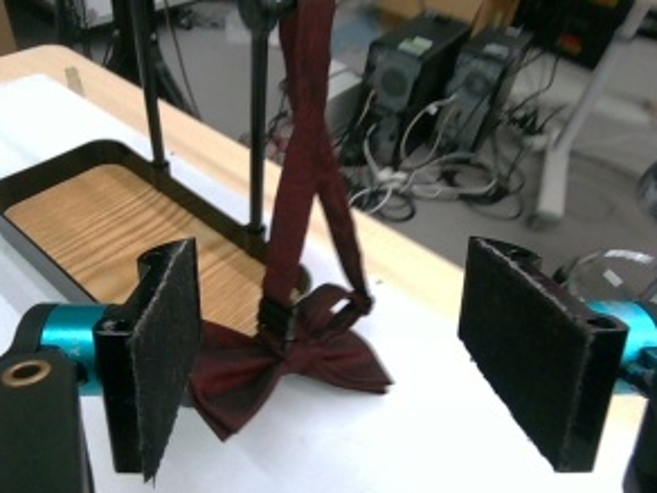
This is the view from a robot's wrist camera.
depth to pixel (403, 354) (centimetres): 28.4
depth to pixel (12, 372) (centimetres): 6.2
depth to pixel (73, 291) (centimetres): 25.2
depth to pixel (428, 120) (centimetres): 158.7
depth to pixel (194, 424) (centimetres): 23.3
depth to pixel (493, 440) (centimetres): 25.5
